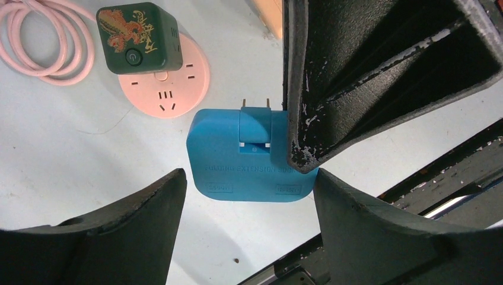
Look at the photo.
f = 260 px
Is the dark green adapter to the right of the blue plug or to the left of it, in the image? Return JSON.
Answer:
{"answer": "left"}
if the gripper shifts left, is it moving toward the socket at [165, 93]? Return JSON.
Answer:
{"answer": true}
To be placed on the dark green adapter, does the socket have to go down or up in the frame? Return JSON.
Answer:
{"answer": "up"}
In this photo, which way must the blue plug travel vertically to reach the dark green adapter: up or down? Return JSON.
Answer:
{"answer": "up"}
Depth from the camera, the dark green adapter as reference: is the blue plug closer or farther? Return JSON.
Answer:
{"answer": "closer"}
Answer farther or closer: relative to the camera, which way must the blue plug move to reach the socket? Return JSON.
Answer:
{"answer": "farther"}
